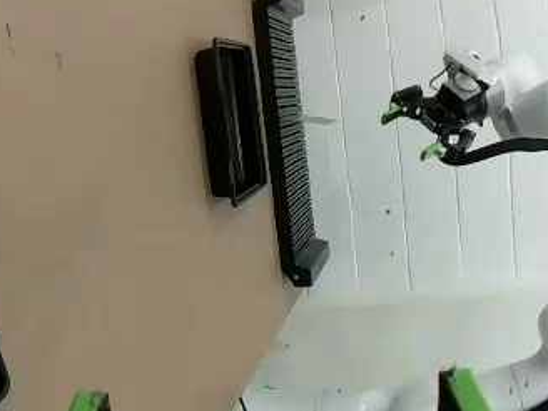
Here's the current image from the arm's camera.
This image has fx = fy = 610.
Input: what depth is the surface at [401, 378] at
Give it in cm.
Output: about 212.8 cm
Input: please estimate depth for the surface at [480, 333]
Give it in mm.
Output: about 2037 mm
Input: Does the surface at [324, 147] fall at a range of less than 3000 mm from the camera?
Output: yes
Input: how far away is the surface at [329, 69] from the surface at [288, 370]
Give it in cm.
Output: about 112.7 cm
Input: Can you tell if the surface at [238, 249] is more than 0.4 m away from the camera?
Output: yes
